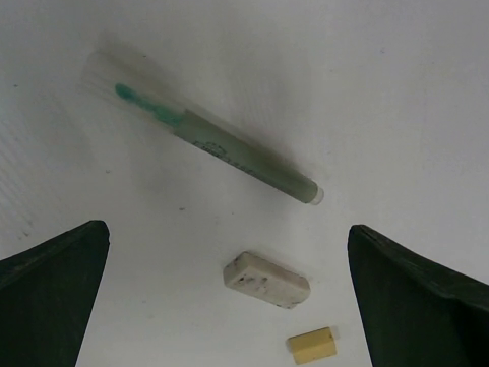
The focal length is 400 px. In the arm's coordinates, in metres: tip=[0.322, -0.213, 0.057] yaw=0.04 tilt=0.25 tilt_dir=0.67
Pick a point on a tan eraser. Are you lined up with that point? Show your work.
Tan eraser: pixel (310, 345)
Where the gripper would land: (211, 167)
Error right in the picture ≈ 0.062 m
Error up in the picture ≈ -0.168 m
Picture right, in the arm's axes = (cos(yaw), sin(yaw)) = (cos(0.04), sin(0.04)) = (0.999, 0.040)
Picture up, in the arm's axes = (-sin(yaw), cos(yaw)) = (-0.040, 0.999)
Move = error right × picture right + error up × picture up = 0.062 × (0.999, 0.040) + (-0.168) × (-0.040, 0.999) = (0.069, -0.165) m
Goal = tip + move = (0.322, -0.213) + (0.069, -0.165) = (0.391, -0.378) m
Length of the move = √(0.069² + (-0.165)²) = 0.179 m
Lined up (within 0.02 m)? 0.179 ≥ 0.02, so no
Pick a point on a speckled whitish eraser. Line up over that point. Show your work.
Speckled whitish eraser: pixel (264, 280)
Where the gripper would land: (211, 167)
Error right in the picture ≈ 0.025 m
Error up in the picture ≈ -0.076 m
Picture right, in the arm's axes = (cos(yaw), sin(yaw)) = (cos(0.04), sin(0.04)) = (0.999, 0.040)
Picture up, in the arm's axes = (-sin(yaw), cos(yaw)) = (-0.040, 0.999)
Move = error right × picture right + error up × picture up = 0.025 × (0.999, 0.040) + (-0.076) × (-0.040, 0.999) = (0.028, -0.075) m
Goal = tip + move = (0.322, -0.213) + (0.028, -0.075) = (0.350, -0.288) m
Length of the move = √(0.028² + (-0.075)²) = 0.080 m
Lined up before the move (within 0.02 m)? 0.080 ≥ 0.02, so no
